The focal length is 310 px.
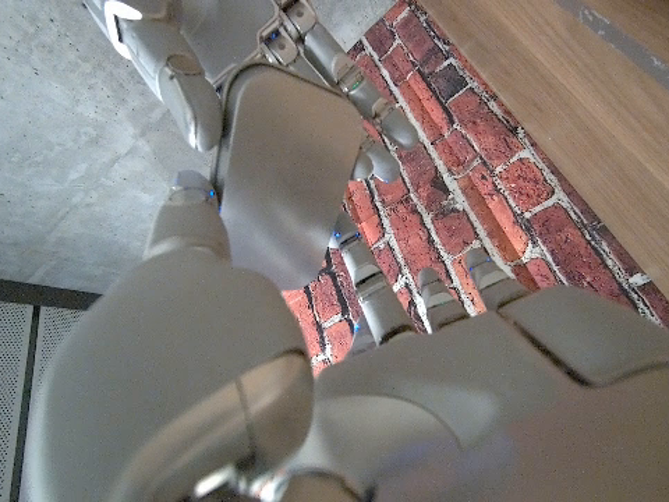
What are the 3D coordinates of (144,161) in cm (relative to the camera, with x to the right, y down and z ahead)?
(-57.9, -25.3, 101.5)

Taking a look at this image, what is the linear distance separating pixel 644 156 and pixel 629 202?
3.28 inches

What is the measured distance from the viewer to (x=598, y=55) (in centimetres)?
27.6

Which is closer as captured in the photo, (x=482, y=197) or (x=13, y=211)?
(x=482, y=197)

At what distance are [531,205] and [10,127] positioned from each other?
1.17m

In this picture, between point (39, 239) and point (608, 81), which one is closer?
point (608, 81)

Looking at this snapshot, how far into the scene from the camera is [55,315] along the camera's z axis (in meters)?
1.27

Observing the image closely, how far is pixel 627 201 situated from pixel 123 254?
1.52 meters

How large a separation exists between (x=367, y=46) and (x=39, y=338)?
1.42m

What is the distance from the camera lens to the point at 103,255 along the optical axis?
1.27 metres

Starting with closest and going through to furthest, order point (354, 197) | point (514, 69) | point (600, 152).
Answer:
point (600, 152) → point (514, 69) → point (354, 197)

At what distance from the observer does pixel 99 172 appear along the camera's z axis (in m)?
0.99

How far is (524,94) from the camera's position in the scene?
1.502 ft

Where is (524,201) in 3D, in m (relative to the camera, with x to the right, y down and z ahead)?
(0.316, -0.075, 0.491)

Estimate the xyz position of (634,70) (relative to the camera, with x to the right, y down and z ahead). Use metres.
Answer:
(0.254, -0.140, 0.245)

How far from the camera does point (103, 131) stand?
907 millimetres

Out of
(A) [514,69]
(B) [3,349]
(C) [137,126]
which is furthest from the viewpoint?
(B) [3,349]

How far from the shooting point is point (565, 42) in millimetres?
312

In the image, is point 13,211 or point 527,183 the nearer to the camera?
point 527,183

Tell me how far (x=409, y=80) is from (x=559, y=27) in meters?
0.44

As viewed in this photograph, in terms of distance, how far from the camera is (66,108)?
32.65 inches

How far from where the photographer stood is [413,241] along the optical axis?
57.2cm

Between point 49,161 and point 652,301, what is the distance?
4.392 feet
